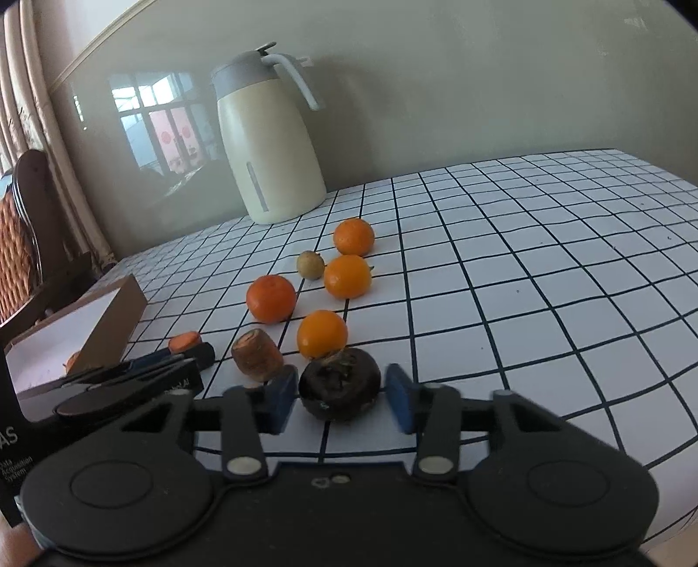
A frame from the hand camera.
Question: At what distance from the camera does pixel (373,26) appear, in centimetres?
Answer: 41.0 cm.

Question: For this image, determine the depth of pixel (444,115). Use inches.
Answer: 19.0 in.

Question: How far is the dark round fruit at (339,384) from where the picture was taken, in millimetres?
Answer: 132 mm.

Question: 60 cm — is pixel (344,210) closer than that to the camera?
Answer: Yep.

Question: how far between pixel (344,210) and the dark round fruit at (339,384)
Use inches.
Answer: 13.8 in.

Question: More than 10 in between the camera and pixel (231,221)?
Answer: Yep.

